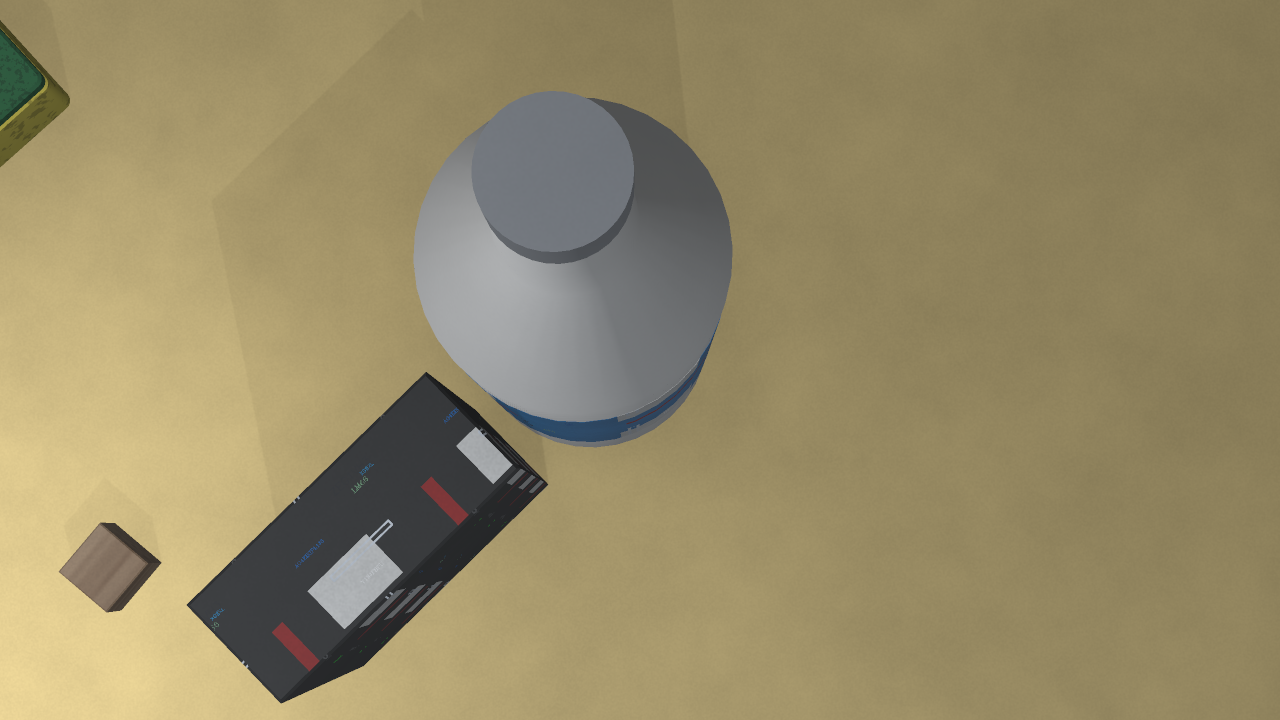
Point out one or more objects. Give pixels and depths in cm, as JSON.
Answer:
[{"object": "block", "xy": [110, 567], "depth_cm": 66.6}]

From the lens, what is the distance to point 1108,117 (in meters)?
0.698

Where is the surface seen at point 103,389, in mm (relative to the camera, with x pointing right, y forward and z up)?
(-174, 691, -10)

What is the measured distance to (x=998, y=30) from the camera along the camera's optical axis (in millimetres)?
700

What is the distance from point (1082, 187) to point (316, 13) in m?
0.258

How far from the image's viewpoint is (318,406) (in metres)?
0.690

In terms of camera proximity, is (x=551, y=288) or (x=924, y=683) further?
(x=924, y=683)

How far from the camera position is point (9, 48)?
2.177 ft

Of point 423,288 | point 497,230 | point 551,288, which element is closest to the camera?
point 497,230

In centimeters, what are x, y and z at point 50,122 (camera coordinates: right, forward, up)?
(-19.3, 69.6, 7.8)

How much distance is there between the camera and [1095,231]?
2.279ft

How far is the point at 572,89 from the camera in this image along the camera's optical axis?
69.9 cm

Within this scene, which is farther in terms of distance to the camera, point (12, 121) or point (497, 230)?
point (12, 121)

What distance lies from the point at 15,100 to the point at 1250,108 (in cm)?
39.6

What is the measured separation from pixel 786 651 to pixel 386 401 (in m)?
0.152

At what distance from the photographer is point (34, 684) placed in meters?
0.683

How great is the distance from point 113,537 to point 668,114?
0.732 ft

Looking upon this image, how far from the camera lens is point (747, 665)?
683 millimetres
